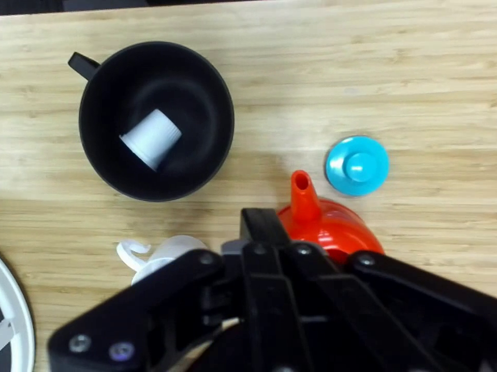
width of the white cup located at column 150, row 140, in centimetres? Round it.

5cm

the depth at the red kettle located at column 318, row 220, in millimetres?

318mm

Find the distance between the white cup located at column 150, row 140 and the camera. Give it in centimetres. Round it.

35cm

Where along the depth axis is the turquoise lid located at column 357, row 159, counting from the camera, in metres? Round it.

0.35m

